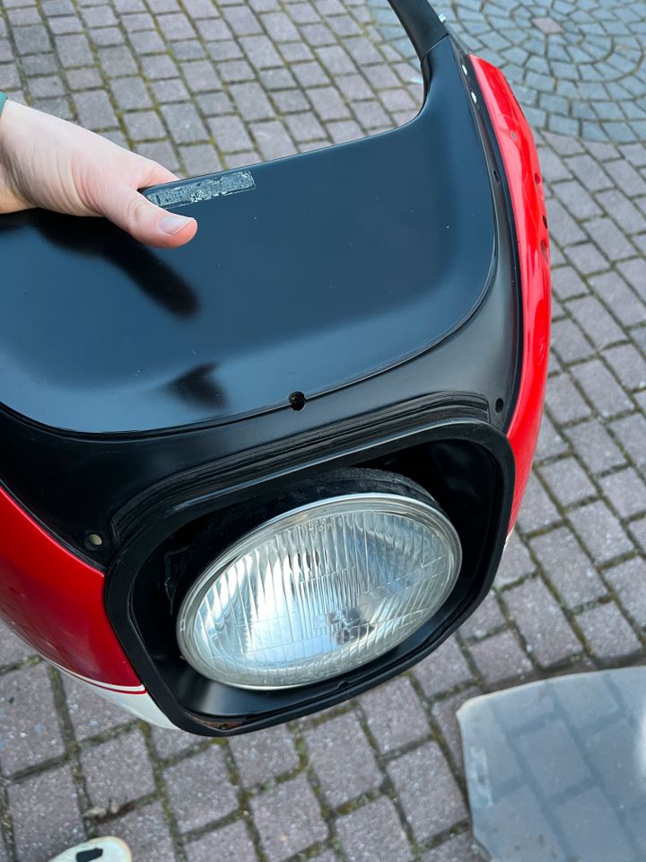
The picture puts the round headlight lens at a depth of 28 inches.
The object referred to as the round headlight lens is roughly 7 inches long.
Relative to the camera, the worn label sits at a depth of 29 inches.
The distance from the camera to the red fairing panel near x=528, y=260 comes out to 30 inches.
